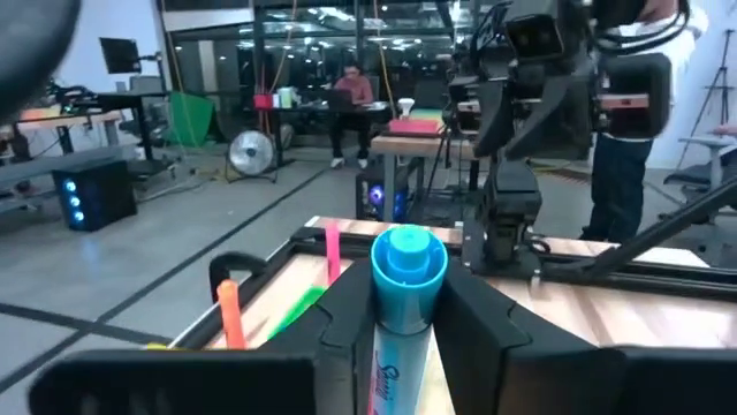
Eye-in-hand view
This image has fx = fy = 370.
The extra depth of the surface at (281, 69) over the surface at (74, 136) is 4.3ft.
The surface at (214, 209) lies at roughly 11.1ft from the camera.
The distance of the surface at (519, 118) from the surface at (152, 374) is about 1.2ft.
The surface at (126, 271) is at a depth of 7.7ft.
